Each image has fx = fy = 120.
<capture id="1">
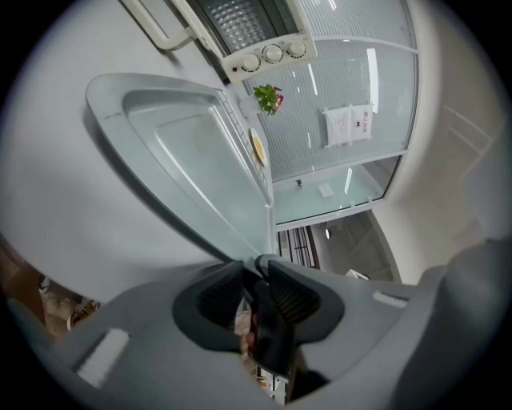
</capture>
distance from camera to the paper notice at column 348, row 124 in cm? I'd estimate 73.5 centimetres.
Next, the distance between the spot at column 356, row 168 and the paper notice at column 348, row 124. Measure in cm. Just about 157.7 centimetres.
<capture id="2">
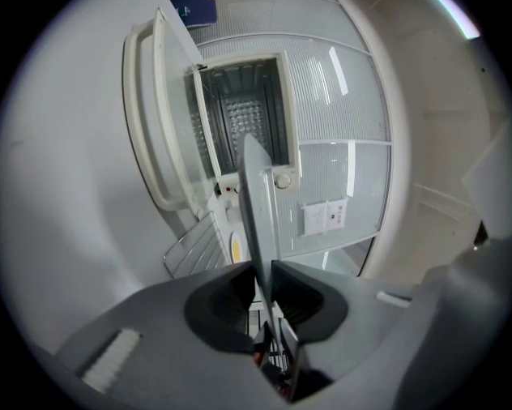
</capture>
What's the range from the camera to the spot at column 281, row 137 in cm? The spot at column 281, row 137 sits about 34.5 centimetres away.
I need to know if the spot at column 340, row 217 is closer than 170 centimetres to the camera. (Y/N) Y.
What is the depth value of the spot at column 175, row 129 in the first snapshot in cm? I'd estimate 9.4 centimetres.
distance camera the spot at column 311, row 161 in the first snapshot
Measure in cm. About 105.1 centimetres from the camera.
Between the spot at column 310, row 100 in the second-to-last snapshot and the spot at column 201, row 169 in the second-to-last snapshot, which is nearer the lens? The closer one is the spot at column 201, row 169 in the second-to-last snapshot.
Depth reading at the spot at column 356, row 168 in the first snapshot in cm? Depth: 184.9 centimetres.
